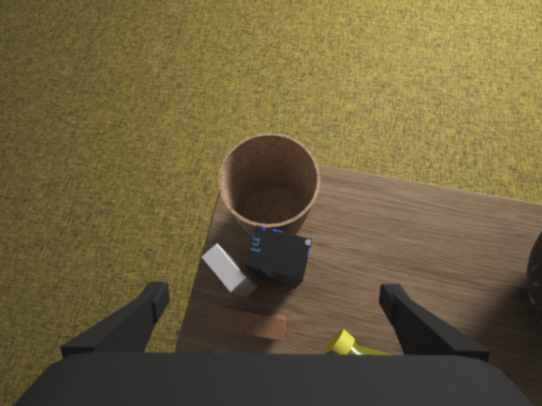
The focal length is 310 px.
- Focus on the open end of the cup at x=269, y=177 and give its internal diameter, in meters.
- 0.081 meters
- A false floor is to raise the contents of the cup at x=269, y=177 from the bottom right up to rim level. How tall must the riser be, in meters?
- 0.112 meters
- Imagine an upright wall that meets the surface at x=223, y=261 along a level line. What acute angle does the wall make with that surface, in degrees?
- 90°
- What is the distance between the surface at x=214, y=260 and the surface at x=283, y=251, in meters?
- 0.052 meters
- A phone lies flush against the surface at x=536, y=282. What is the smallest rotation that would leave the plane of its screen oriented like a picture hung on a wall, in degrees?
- 14°
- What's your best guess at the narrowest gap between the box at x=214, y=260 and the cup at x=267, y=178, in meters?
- 0.027 meters
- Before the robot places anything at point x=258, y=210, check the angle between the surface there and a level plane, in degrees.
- 0°
